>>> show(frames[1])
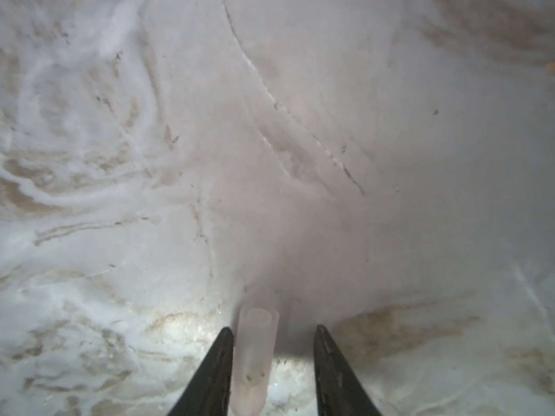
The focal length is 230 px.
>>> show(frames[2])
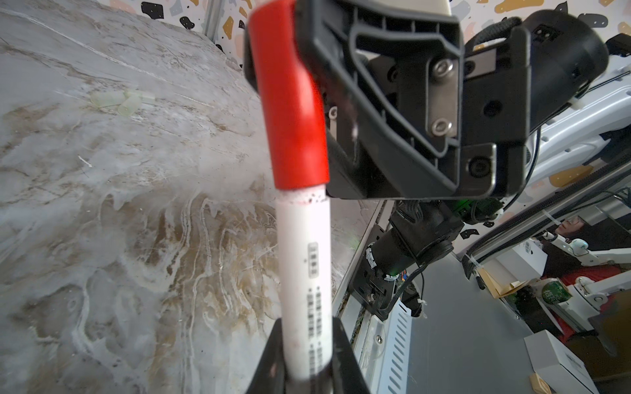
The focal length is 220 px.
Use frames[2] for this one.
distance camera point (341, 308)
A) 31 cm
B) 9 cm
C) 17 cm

A

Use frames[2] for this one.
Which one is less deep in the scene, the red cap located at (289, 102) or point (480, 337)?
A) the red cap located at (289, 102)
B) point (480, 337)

A

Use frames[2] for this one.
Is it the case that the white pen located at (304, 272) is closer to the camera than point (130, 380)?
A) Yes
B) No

A

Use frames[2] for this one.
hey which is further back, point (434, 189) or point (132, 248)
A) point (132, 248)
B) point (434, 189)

A

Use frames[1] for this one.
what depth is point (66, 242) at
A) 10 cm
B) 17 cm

A

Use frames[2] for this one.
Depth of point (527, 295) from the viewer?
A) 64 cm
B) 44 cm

A

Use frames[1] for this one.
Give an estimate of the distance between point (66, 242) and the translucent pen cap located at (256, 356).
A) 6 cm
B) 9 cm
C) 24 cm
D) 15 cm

B

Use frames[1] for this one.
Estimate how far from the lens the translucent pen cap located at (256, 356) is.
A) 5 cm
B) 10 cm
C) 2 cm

B

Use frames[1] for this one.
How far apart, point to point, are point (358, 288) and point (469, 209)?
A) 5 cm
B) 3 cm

A

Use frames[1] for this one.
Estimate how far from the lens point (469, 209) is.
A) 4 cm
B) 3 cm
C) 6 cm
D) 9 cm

D

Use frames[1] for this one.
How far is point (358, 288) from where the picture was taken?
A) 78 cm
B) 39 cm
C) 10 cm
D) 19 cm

C

